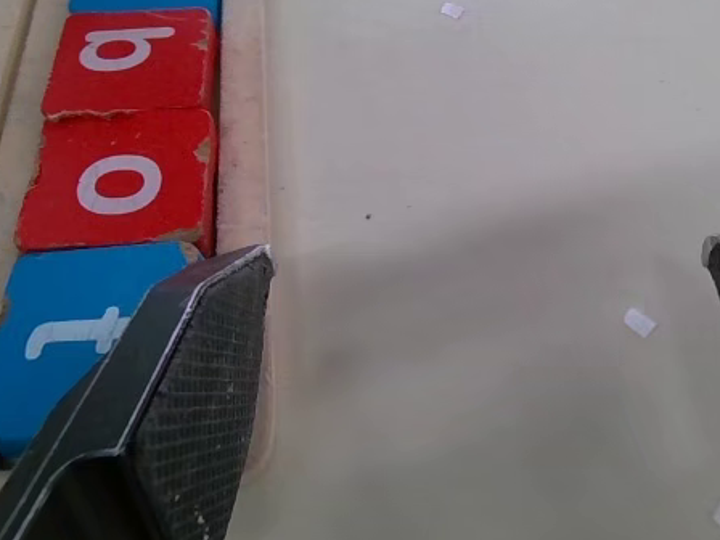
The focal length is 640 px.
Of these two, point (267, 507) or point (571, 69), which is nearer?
point (267, 507)

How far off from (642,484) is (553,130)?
81 mm

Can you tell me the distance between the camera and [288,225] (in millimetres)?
128

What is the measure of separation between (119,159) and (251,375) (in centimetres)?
5.4

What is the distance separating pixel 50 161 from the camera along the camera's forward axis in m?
0.12

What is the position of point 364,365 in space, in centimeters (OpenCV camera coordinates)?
(0.1, 1.7, 11.3)

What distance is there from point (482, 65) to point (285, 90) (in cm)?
5.0

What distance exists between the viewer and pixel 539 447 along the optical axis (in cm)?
10.6

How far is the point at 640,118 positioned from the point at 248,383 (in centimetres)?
11.5

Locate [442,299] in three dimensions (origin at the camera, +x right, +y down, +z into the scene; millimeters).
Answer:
(16, 6, 121)

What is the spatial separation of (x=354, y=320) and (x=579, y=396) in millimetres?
42

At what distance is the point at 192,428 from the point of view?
70 millimetres

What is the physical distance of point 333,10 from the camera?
16.3 cm

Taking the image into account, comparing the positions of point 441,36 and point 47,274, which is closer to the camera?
point 47,274

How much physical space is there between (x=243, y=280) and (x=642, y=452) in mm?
71

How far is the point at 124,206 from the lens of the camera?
0.375 ft

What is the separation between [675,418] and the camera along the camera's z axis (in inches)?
4.17

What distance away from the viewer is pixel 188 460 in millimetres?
69

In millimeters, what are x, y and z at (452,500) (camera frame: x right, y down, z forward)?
(15, 37, 101)

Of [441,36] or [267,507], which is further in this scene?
[441,36]

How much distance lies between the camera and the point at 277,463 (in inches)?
4.06
